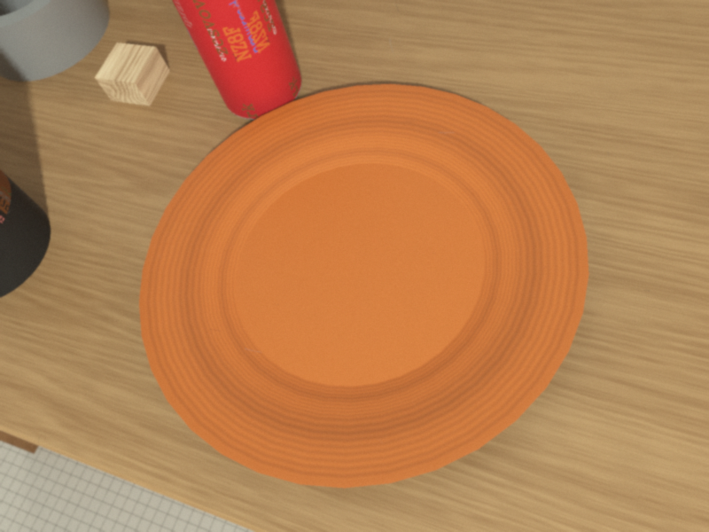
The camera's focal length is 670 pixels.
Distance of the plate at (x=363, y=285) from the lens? 355 mm
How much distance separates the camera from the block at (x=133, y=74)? 442 mm
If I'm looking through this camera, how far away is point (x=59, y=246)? 412 mm
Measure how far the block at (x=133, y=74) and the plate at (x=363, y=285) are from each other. 222 mm
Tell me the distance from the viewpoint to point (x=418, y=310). 342 mm
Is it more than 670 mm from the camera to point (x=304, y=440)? nope
